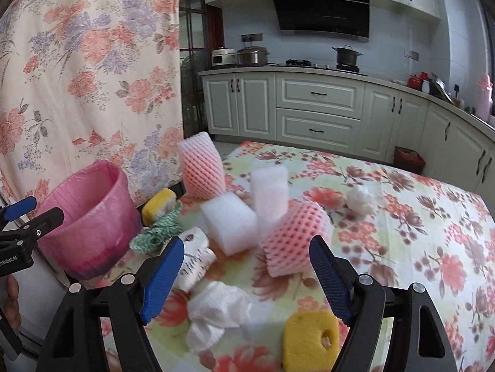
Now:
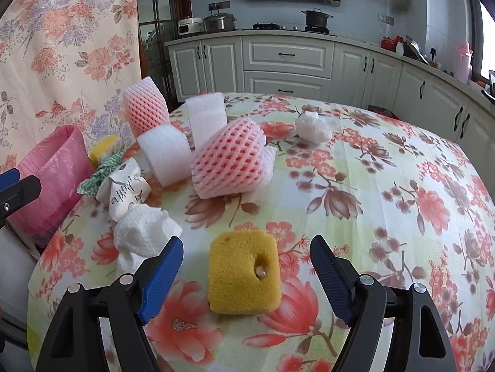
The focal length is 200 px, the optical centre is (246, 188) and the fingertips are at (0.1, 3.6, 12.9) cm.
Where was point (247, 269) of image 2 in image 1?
[316, 342]
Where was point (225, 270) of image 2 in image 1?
[299, 343]
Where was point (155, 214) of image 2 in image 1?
[235, 295]
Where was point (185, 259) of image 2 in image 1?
[254, 327]
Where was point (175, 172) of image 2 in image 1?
[240, 243]
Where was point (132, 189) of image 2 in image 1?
[201, 261]
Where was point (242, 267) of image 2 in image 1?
[313, 340]
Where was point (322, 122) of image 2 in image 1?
[371, 197]
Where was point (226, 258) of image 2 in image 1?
[300, 334]
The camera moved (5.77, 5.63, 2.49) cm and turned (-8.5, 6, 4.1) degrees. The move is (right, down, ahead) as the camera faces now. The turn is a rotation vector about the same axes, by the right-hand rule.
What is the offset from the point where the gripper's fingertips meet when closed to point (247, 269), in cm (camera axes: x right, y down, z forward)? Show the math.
In image 1: (316, 342)
Lens distortion: too large to triangulate
Depth by eye: about 13.6 cm
Right of the camera: about 0.1 cm
Down from the camera: about 5.8 cm
Offset = (right, down, depth) - fingertips = (0.1, 5.8, 13.6) - (0.1, 3.6, 12.9) = (0.0, 2.2, 0.7) cm
Between the fingers? no
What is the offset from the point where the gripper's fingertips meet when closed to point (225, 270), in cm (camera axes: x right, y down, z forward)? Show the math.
In image 1: (299, 343)
Lens distortion: too large to triangulate
Depth by eye: about 13.6 cm
Right of the camera: about -1.5 cm
Down from the camera: about 5.9 cm
Offset = (right, down, depth) - fingertips = (-1.5, 5.9, 13.6) - (0.1, 3.6, 12.9) = (-1.6, 2.3, 0.7) cm
Between the fingers? no
